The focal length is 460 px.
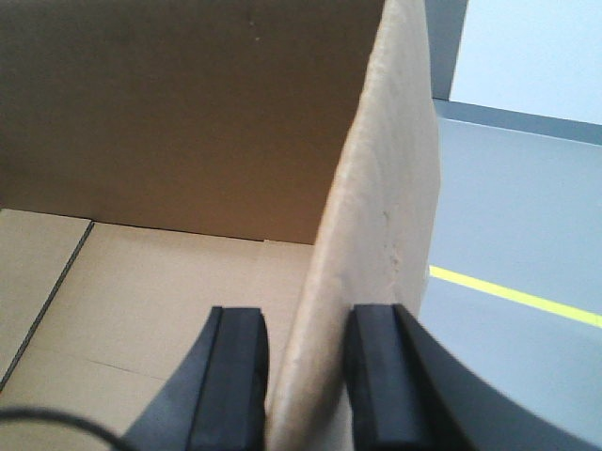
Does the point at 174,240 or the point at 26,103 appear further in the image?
the point at 174,240

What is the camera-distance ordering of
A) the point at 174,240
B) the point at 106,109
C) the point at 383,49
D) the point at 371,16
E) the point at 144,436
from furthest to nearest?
the point at 174,240 > the point at 106,109 > the point at 371,16 > the point at 383,49 > the point at 144,436

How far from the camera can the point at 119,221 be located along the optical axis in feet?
1.31

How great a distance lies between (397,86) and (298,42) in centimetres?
7.1

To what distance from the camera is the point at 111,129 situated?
29.9cm

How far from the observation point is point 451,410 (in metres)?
0.07

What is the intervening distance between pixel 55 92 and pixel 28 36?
1.60 inches

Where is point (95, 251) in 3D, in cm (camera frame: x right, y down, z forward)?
(-18.0, 3.7, 41.2)

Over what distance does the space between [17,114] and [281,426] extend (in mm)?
311

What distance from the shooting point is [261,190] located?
31.8cm

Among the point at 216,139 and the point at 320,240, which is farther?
the point at 216,139

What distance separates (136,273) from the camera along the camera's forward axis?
0.39 metres

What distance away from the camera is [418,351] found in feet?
0.29

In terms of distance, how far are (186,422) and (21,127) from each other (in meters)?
0.32

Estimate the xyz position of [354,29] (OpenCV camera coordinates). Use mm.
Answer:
(22, -74, 189)

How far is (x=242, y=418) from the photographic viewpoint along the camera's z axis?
7.5 centimetres

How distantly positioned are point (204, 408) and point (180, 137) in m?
0.23

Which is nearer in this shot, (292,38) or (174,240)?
(292,38)

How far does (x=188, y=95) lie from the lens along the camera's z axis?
0.25 metres

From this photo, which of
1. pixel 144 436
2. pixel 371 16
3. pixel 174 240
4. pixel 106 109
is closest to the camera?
pixel 144 436

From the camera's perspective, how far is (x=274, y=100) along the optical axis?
0.23 metres

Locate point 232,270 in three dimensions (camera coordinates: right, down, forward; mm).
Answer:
(-53, 48, 366)

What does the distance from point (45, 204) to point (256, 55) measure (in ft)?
0.94
